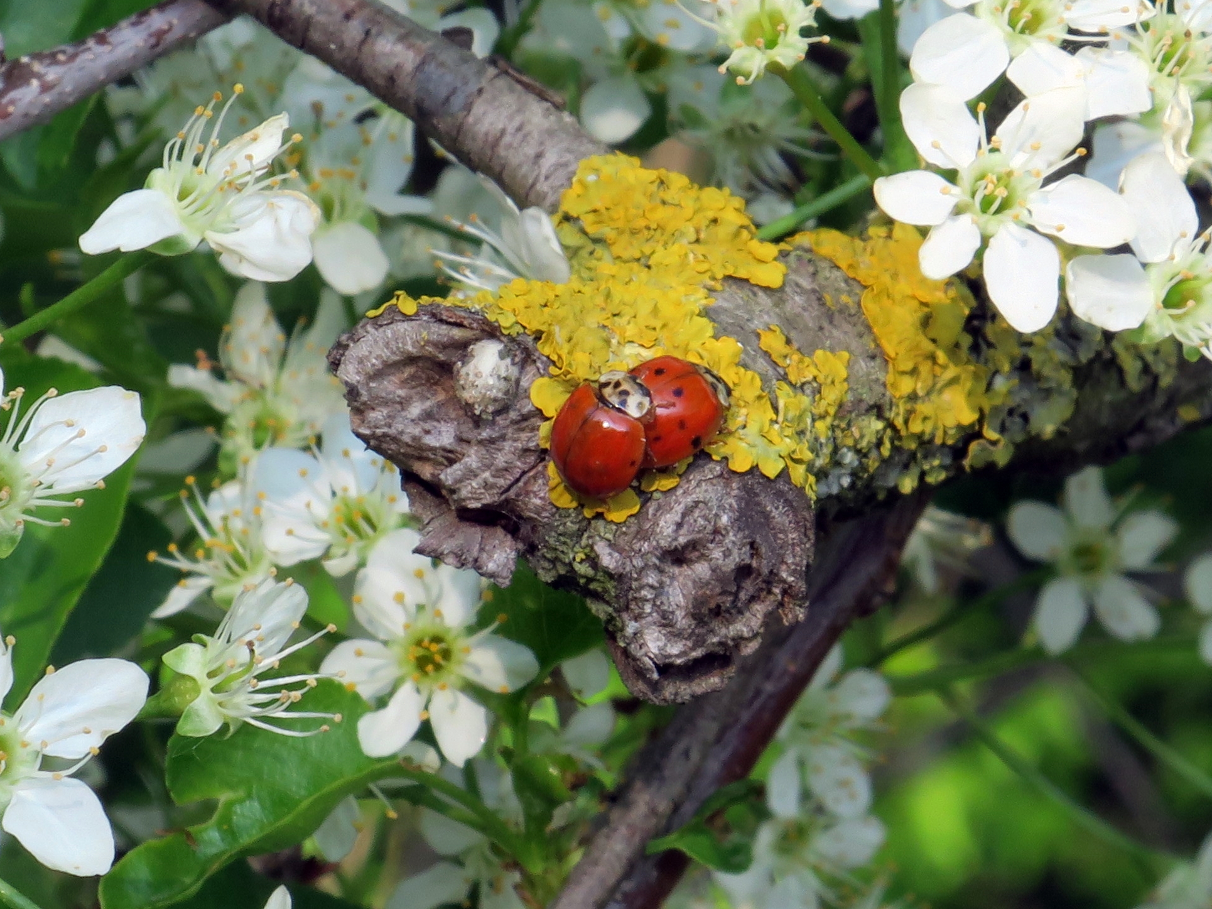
How far is the pair of ladybugs from where the picture was taken? Use a full sentence.
Answer: The pair of ladybugs lies at roughly 146 mm from the camera.
In this image, which is closer: pixel (897, 367) or pixel (576, 48)? Use a full sentence.
Answer: Between pixel (897, 367) and pixel (576, 48), the one more in the foreground is pixel (897, 367).
Camera distance of the cut branch stub? Use a full sentence.
Answer: The scene depth at the cut branch stub is 150 mm.
Range to pixel (1077, 590)? Use a full sentence.
Answer: The camera is separated from pixel (1077, 590) by 228 mm.
i need the depth for pixel (871, 260)
Use a full sentence.
Answer: Looking through the camera, pixel (871, 260) is about 167 mm away.
